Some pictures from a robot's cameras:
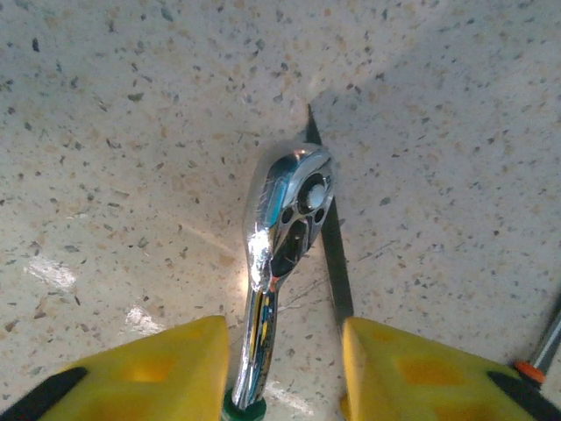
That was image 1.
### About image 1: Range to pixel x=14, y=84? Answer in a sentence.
The depth is 9.5 cm.

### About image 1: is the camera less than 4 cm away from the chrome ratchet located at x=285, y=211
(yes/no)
no

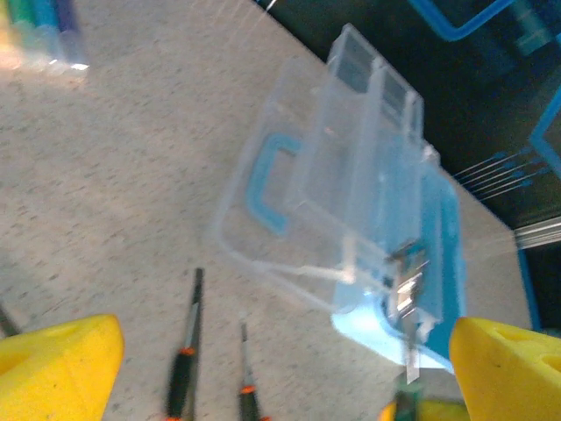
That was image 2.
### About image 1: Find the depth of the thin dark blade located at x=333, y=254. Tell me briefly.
Around 12.4 cm.

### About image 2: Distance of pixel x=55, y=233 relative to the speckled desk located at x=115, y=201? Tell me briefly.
Roughly 4.8 cm.

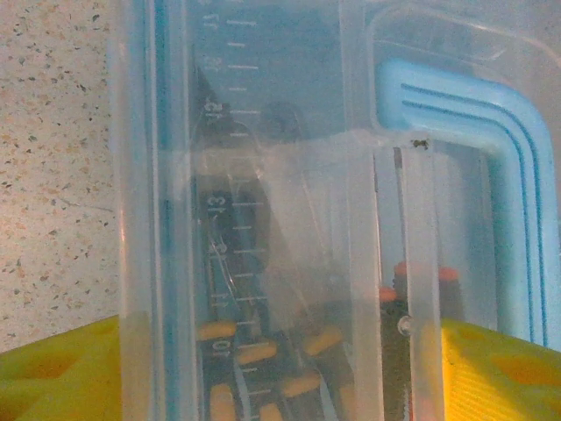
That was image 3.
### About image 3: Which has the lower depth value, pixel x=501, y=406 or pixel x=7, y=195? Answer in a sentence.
Pixel x=501, y=406 is in front.

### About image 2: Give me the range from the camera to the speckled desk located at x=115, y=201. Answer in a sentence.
Its depth is about 27.3 cm.

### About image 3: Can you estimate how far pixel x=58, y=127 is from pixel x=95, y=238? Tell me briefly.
About 6.0 cm apart.

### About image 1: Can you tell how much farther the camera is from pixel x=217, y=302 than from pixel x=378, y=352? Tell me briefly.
About 5.1 cm.

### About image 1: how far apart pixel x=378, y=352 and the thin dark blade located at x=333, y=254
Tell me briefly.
approx 5.6 cm

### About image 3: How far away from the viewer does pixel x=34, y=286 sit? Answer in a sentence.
I'd estimate 17.0 cm.

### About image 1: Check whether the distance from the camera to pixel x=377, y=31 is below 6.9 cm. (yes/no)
no

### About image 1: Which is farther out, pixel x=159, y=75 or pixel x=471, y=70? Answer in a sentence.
Pixel x=471, y=70 is farther.

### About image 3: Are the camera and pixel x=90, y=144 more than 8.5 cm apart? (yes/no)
yes

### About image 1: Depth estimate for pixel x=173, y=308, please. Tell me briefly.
Around 11.7 cm.

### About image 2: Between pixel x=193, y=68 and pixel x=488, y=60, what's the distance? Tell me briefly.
About 44.3 cm, straight-line.

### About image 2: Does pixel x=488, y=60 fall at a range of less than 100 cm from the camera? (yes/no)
yes

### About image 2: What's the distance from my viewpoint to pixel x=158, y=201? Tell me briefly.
Close to 29.5 cm.

